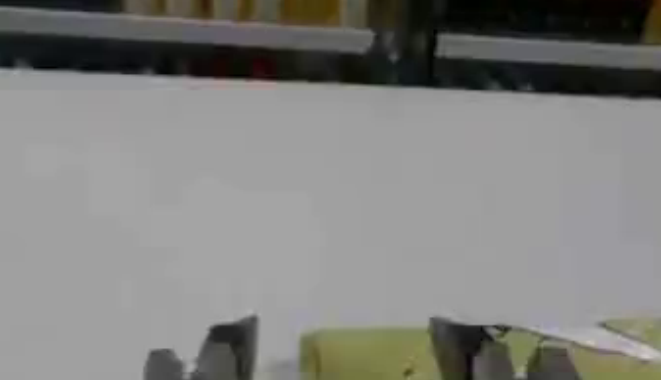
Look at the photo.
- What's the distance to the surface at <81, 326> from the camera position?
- 292 mm.
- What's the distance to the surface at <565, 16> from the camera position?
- 1195 mm.
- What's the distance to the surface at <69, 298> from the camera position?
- 308 mm.
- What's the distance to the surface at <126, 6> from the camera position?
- 1062 mm.
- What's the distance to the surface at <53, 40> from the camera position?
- 1223 mm.
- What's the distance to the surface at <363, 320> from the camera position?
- 321 mm.
